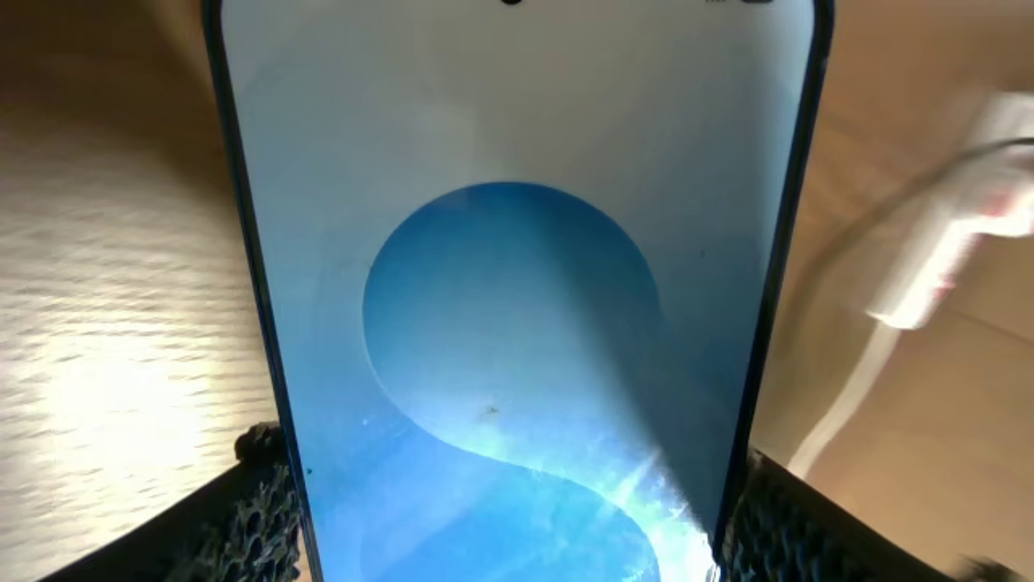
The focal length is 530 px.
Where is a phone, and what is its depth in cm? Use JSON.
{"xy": [519, 162], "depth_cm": 6.7}
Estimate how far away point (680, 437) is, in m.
0.079
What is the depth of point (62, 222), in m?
0.103
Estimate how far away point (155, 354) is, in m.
0.125
